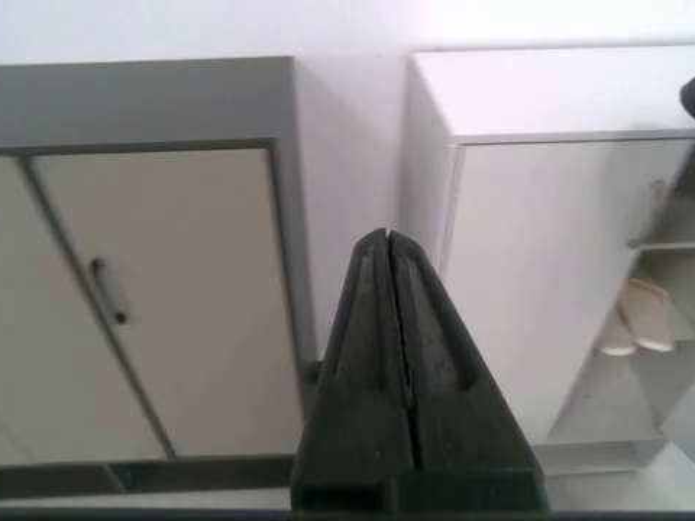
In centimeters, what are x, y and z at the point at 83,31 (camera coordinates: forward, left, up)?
(61.9, 34.4, 29.9)

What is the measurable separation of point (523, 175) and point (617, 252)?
174 mm

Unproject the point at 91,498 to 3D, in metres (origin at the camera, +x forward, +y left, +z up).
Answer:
(0.883, 0.482, -0.450)

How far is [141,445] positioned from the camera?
0.78 m

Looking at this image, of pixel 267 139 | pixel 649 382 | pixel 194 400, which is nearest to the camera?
pixel 267 139

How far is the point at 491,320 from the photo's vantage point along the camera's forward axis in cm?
62.3

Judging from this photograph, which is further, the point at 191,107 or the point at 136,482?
the point at 136,482

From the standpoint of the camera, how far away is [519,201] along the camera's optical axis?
50.9 centimetres

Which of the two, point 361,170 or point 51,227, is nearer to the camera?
point 51,227

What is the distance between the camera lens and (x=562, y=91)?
21.37 inches

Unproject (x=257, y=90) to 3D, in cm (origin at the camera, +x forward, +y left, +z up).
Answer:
(55.5, 10.5, 19.9)

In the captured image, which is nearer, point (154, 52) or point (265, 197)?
point (265, 197)

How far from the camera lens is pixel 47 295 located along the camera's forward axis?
568 millimetres

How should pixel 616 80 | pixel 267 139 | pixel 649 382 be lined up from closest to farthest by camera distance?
pixel 267 139 < pixel 616 80 < pixel 649 382

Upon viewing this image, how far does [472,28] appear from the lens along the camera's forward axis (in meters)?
0.64

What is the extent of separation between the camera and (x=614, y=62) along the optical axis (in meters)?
0.62

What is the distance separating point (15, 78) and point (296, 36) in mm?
359

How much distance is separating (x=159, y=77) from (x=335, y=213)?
33.9 cm

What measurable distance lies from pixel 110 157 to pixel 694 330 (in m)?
0.87

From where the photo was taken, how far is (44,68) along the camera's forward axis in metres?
0.62

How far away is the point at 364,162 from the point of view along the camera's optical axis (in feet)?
2.48

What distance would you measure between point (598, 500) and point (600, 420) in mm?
166

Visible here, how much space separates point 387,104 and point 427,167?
0.18 meters
